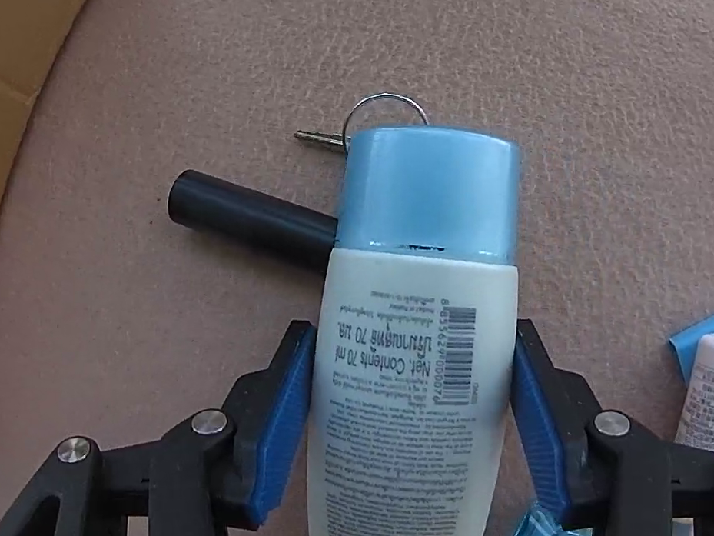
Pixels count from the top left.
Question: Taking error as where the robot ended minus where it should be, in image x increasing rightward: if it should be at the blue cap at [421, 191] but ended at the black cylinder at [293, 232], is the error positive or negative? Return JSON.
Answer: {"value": "negative"}

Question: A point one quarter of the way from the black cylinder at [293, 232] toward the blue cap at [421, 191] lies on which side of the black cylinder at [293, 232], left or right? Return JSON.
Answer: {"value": "right"}

